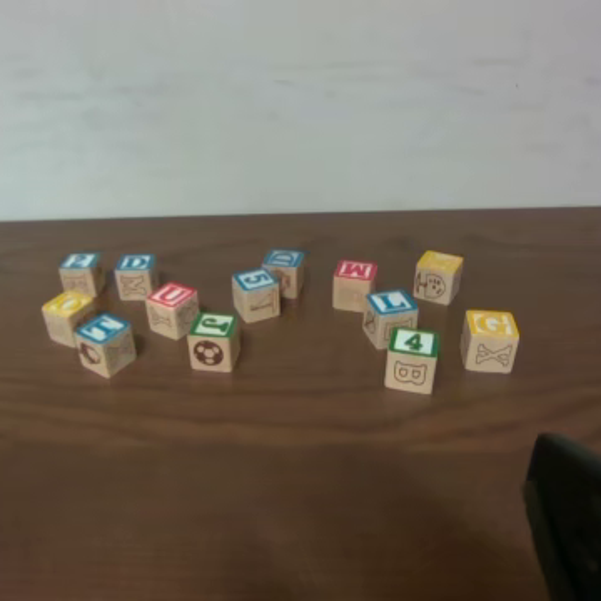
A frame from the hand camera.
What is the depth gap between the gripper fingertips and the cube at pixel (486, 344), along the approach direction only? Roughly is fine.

24 cm

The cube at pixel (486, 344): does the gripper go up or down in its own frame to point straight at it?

down

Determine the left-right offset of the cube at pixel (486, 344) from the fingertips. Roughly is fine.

right 16 cm

